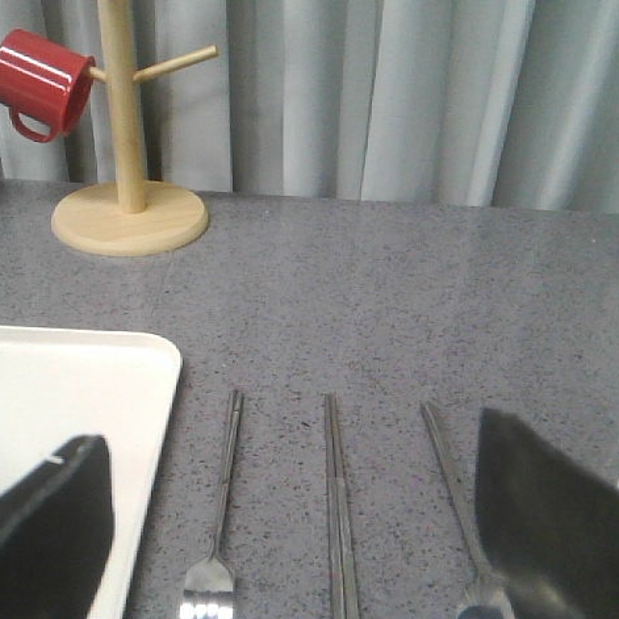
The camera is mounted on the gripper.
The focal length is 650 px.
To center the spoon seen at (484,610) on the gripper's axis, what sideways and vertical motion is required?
Right 9.3 centimetres and down 18.5 centimetres
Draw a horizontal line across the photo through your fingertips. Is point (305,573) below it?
Yes
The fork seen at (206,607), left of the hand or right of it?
Left
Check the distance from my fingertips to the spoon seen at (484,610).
25.6 centimetres
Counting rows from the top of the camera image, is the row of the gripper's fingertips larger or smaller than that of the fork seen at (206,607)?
Smaller
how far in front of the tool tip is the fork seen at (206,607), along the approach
14.5 centimetres
